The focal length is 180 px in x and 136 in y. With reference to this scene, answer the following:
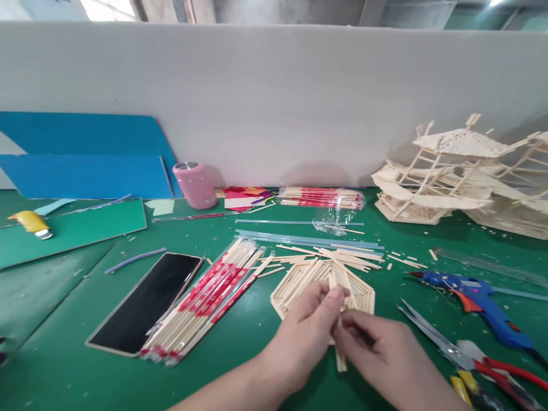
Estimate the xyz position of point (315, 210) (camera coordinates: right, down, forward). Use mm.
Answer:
(105, 18, 447)

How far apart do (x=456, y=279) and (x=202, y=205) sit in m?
0.522

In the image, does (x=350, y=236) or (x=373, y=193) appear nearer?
(x=350, y=236)

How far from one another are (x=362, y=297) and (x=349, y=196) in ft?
1.003

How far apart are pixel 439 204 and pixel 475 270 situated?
171mm

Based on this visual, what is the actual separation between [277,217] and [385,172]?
31.4 cm

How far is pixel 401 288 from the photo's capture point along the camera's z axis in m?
0.296

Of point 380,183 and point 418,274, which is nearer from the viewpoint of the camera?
point 418,274

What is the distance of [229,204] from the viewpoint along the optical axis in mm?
471

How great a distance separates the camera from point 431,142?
32.5cm

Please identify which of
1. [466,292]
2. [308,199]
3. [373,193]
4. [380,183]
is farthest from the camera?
[373,193]

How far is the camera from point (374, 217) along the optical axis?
0.443 m

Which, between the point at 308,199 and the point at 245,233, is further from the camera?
the point at 308,199

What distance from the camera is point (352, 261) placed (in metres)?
0.335

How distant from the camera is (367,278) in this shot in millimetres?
310

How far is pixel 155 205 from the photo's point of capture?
473mm

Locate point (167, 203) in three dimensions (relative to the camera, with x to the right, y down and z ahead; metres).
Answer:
(-0.283, -0.005, 0.480)

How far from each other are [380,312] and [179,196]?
537mm

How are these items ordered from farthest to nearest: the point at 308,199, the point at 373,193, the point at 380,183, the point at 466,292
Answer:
the point at 373,193, the point at 308,199, the point at 380,183, the point at 466,292

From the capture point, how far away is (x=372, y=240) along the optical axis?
38.5cm

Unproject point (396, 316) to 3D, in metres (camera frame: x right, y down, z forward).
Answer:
(0.177, 0.212, 0.258)

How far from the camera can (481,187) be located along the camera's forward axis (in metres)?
0.370

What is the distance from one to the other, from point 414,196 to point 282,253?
300mm
